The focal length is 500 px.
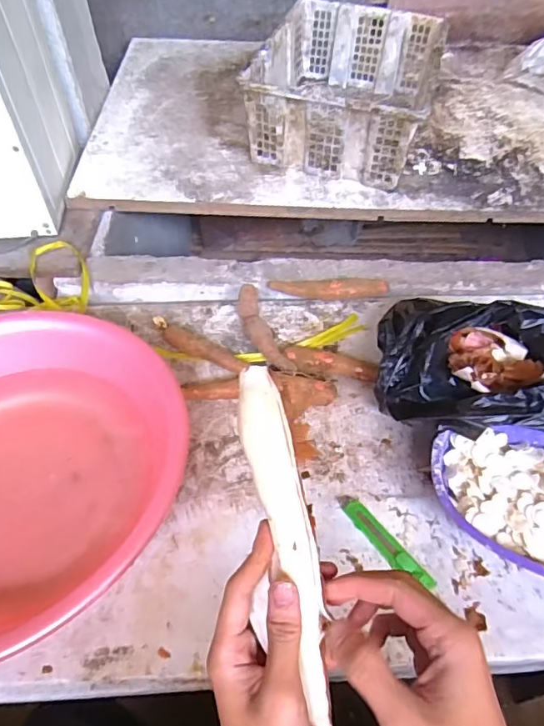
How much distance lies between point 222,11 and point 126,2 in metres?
0.261

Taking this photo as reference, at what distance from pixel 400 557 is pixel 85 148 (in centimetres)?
97.8

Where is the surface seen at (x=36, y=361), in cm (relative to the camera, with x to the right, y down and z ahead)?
(-31.8, -0.2, 68.3)

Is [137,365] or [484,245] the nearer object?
[137,365]

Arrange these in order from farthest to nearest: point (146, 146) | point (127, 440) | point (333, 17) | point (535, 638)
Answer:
point (333, 17) → point (146, 146) → point (127, 440) → point (535, 638)

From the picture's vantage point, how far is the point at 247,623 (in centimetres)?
30.5

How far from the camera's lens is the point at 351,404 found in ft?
2.374

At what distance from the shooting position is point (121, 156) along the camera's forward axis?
103.3 cm

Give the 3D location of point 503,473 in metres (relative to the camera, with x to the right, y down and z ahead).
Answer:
(0.280, 0.133, 0.600)

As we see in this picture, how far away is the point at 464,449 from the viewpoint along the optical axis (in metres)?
0.623

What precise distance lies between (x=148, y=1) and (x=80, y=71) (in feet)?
1.546

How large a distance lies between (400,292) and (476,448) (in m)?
0.335

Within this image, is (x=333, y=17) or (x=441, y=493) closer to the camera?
(x=441, y=493)

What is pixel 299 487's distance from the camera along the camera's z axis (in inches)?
12.25

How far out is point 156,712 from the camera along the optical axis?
21.22 inches

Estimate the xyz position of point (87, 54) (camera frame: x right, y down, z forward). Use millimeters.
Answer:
(-393, -656, 1092)

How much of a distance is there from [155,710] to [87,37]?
1.238m

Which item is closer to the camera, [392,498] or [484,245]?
[392,498]

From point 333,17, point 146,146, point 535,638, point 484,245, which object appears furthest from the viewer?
point 484,245

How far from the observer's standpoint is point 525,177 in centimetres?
103.5

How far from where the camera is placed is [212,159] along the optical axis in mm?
1038

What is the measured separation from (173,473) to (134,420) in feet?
0.470

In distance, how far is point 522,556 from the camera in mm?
535
